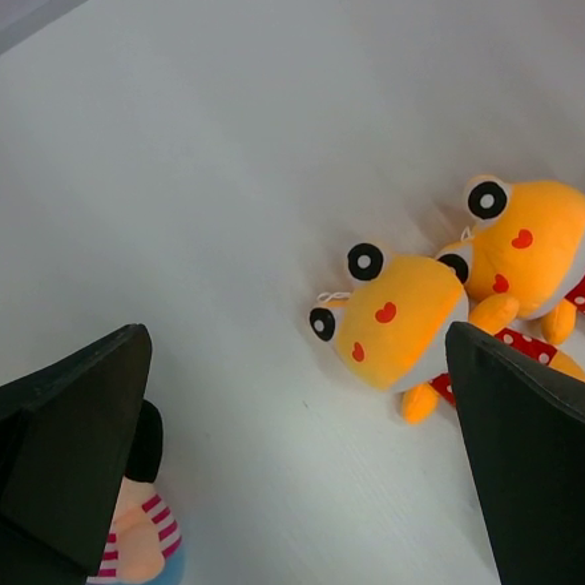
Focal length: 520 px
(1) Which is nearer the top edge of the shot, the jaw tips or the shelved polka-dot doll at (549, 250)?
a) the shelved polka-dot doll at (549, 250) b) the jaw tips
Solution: a) the shelved polka-dot doll at (549, 250)
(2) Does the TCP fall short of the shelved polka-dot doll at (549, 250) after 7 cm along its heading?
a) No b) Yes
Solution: b) Yes
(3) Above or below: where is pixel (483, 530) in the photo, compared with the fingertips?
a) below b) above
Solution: a) below
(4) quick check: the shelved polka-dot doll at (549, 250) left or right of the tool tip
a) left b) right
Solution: b) right
